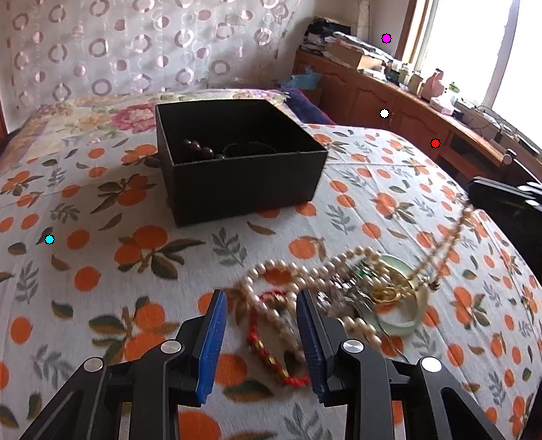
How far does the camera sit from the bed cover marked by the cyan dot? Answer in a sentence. It's roughly 0.160 metres from the lens.
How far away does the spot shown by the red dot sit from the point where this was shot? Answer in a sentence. The spot shown by the red dot sits about 1.152 metres away.
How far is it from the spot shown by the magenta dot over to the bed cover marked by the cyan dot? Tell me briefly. Approximately 2.316 metres.
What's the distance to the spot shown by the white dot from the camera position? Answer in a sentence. I'd say 1.410 metres.
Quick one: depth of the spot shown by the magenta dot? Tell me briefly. 1.573 metres, roughly.
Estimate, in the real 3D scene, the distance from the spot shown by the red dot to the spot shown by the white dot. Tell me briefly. Approximately 0.394 metres.
